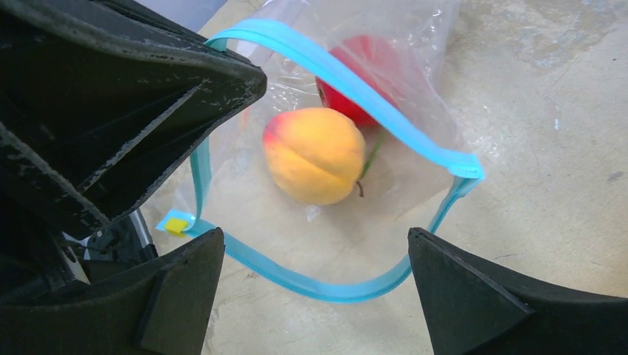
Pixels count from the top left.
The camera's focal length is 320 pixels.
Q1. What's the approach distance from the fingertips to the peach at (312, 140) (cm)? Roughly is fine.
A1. 10 centimeters

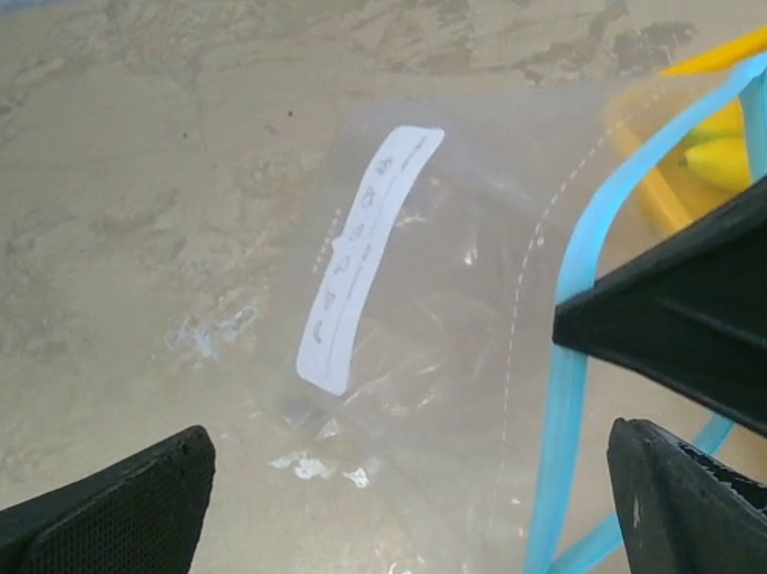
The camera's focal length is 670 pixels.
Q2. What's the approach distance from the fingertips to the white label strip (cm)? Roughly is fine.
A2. 13 centimeters

